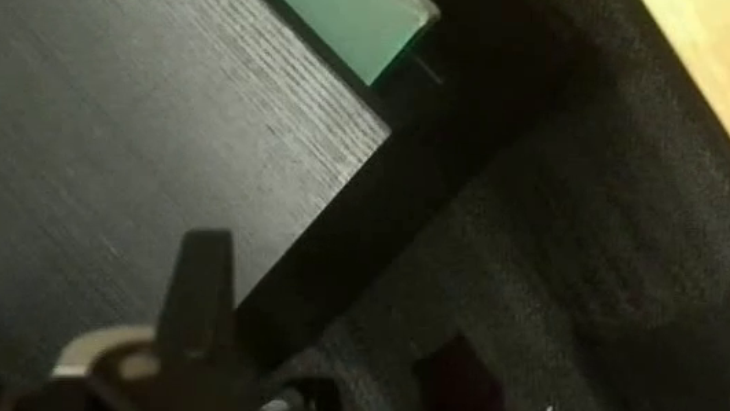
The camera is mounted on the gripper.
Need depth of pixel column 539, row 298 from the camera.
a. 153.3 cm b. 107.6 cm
b

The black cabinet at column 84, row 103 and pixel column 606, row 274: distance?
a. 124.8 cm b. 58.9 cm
b

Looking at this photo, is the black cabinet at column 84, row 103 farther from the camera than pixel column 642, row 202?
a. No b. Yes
a

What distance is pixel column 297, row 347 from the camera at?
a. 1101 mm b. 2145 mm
a

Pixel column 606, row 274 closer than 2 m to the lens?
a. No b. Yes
b

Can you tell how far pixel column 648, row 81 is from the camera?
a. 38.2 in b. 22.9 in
a

